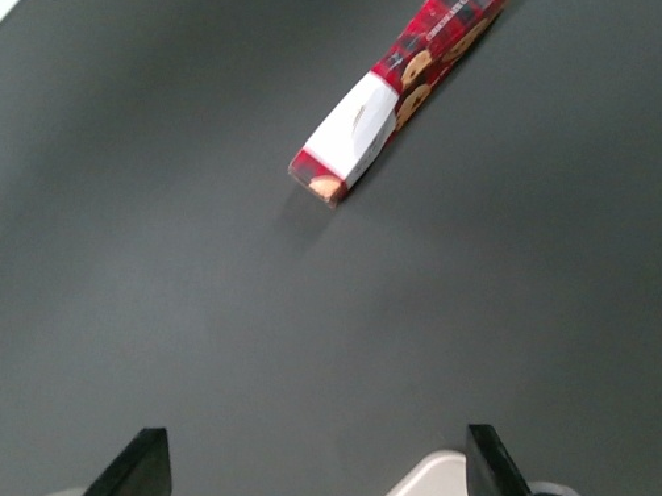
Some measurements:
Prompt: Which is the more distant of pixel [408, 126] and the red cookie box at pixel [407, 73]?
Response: pixel [408, 126]

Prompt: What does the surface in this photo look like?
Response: It is a plain, smooth, dark grey surface with soft shadows and patches of light.

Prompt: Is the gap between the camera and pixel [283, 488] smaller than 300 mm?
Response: no

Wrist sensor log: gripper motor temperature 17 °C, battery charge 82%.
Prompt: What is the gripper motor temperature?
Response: 17 °C

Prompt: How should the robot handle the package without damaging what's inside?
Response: Grip it gently across its narrow sides, since the cookies in it could break if squeezed hard.

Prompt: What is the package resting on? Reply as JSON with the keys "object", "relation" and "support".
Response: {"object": "red cookie box", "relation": "on", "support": "grey surface"}

